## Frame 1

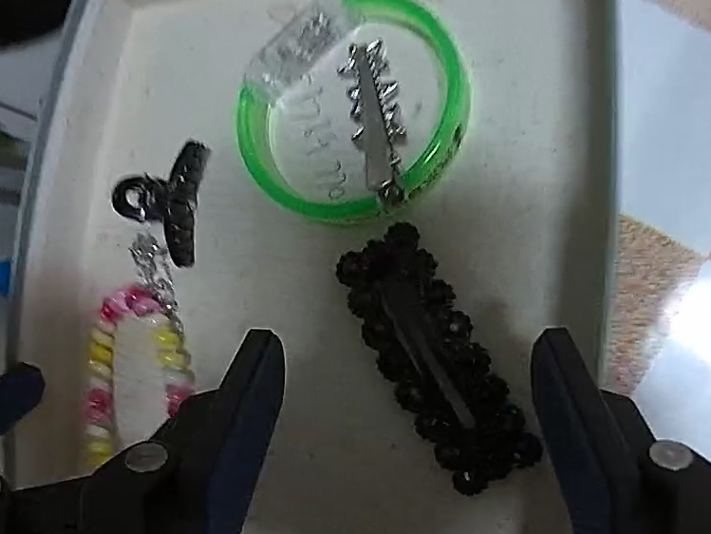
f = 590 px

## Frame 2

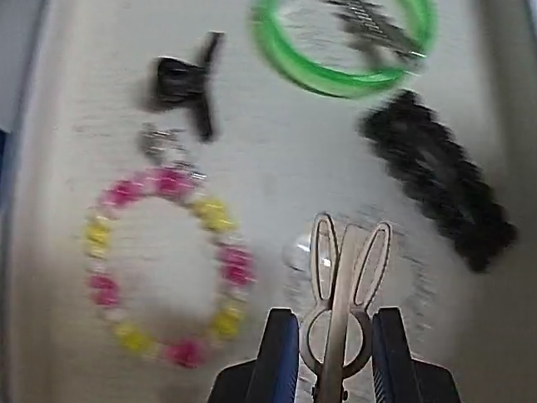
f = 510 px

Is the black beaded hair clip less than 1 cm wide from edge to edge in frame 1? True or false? False.
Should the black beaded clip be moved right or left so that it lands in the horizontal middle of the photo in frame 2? Left.
